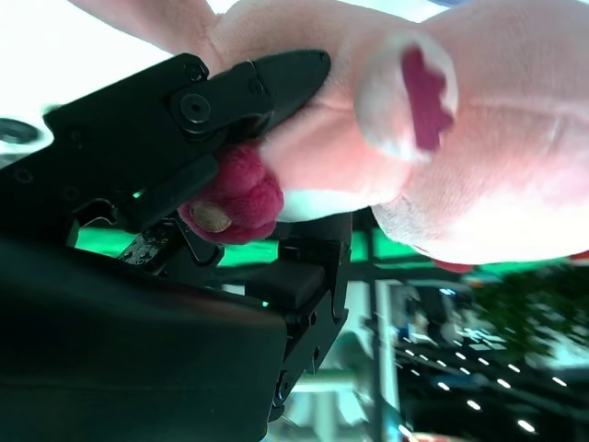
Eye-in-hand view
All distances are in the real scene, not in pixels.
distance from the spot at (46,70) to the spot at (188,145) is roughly 13.8 inches
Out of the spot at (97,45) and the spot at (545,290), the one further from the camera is the spot at (545,290).
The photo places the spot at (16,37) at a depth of 11.4 inches.
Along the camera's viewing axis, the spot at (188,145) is 3.0 inches out.
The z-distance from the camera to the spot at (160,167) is 2.9 inches.
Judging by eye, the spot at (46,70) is 13.0 inches from the camera.
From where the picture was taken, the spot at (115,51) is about 12.3 inches away.
